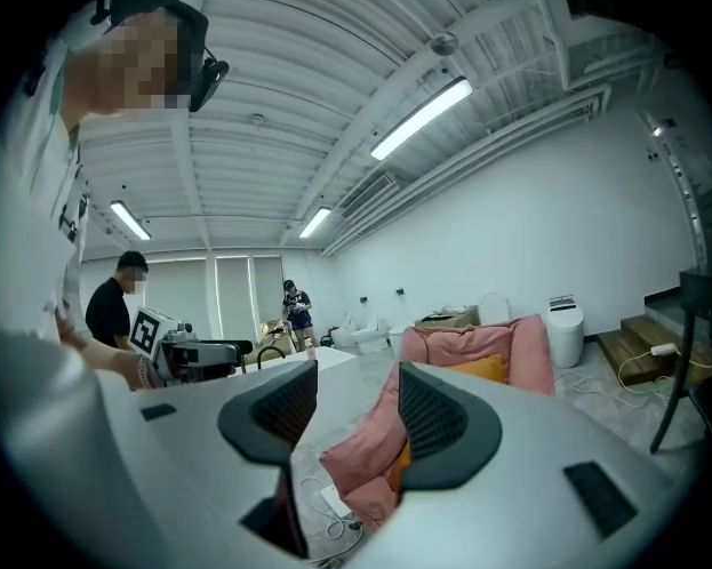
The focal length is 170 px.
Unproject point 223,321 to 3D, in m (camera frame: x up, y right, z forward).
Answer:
(-0.867, -3.048, 3.380)

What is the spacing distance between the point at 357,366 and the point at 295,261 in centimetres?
374.3

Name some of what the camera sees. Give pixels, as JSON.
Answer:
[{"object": "white cable", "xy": [332, 531]}, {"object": "seat", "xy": [361, 451]}]

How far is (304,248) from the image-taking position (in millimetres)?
4706

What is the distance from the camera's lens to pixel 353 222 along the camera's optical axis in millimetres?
3395

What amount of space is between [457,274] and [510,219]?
41.30 inches

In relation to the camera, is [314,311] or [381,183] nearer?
[381,183]

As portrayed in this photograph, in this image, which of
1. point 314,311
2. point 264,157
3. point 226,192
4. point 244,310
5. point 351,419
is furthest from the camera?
point 314,311

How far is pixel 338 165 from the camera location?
185.3cm

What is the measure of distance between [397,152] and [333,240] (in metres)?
2.773

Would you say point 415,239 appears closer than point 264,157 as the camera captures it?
No

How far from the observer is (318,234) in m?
4.232

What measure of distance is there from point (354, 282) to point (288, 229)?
2.095 meters

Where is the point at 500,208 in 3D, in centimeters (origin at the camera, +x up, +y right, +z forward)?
(98.4, 187.4, 173.0)

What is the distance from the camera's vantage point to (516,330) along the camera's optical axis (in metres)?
0.517

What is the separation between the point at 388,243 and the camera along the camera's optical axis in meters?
3.382

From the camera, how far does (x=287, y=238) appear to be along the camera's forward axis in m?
3.664

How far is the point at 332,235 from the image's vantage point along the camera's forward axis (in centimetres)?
442.7
